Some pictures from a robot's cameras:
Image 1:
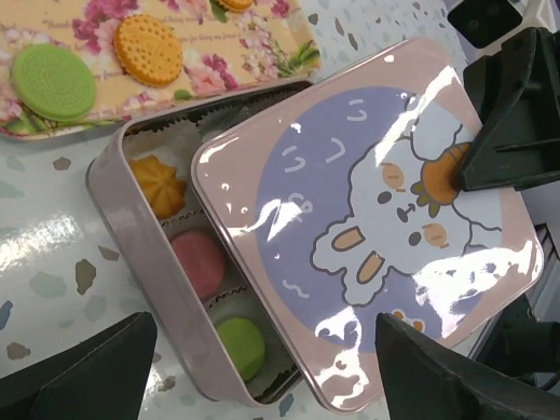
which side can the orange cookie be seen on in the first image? Left
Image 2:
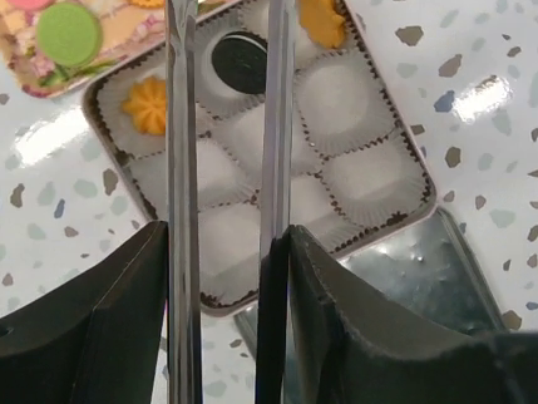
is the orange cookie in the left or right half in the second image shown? Left
